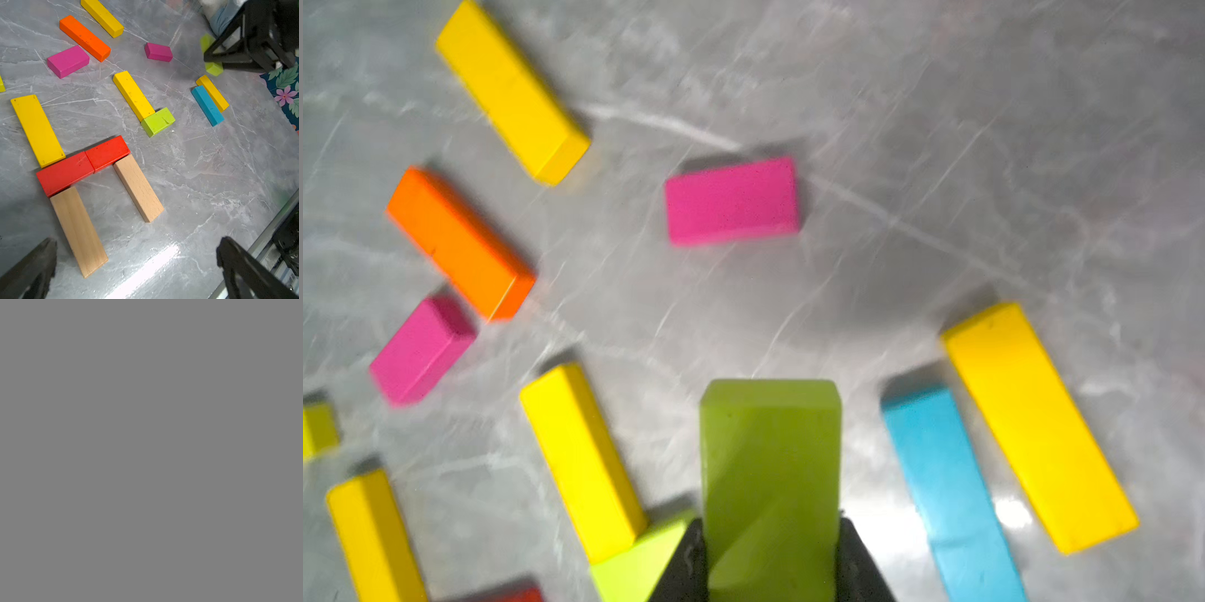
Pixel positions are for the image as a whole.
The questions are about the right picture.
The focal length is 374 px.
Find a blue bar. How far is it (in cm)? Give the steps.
Pixel: (956, 510)
Edge pixels: (922, 520), (990, 495)
Size in the image = √((990 − 922)² + (520 − 495)²) = 72 px
Actual size ≈ 2.8 cm
Depth = focal length × actual size / size in the image = 374 × 2.8 / 72 = 14.5 cm
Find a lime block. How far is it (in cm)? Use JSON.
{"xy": [770, 440], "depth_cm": 7.7}
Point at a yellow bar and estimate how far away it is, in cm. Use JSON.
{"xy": [1037, 428], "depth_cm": 14.6}
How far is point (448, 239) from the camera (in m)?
0.201
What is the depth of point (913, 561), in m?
0.171
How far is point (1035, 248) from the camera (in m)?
0.154
